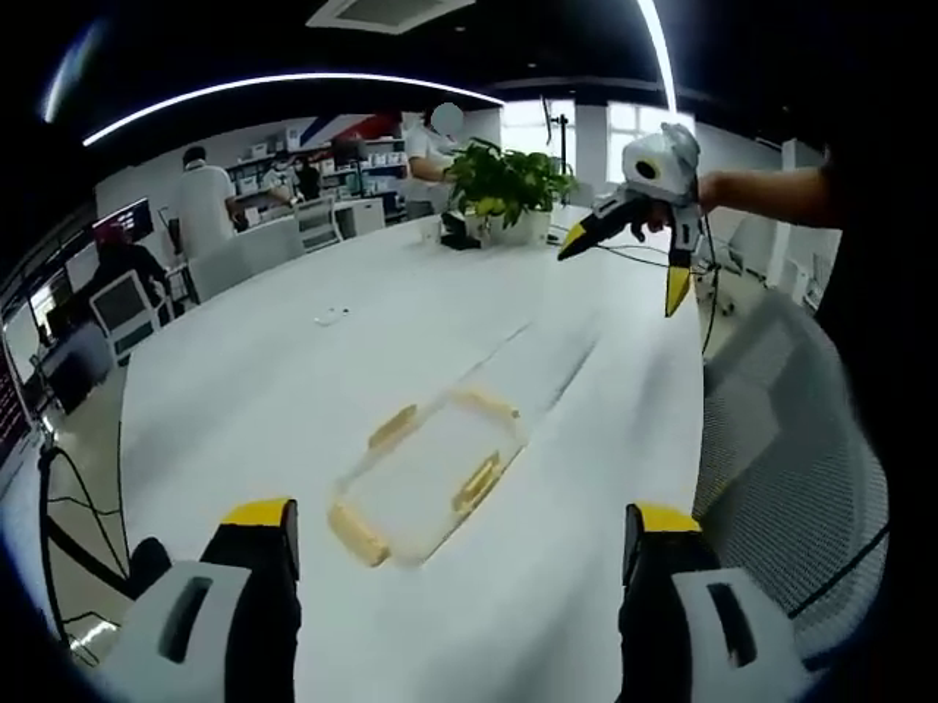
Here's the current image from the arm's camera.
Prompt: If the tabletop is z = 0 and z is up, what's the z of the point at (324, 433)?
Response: approximately 0.0 centimeters

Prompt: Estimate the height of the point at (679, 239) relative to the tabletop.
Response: approximately 18.9 centimeters

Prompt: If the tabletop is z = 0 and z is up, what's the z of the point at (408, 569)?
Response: approximately 0.0 centimeters

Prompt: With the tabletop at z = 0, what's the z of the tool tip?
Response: approximately 12.5 centimeters

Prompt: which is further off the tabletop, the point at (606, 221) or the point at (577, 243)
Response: the point at (606, 221)

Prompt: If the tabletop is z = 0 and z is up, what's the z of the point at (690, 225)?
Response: approximately 20.7 centimeters

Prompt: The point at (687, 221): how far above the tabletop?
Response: approximately 20.9 centimeters

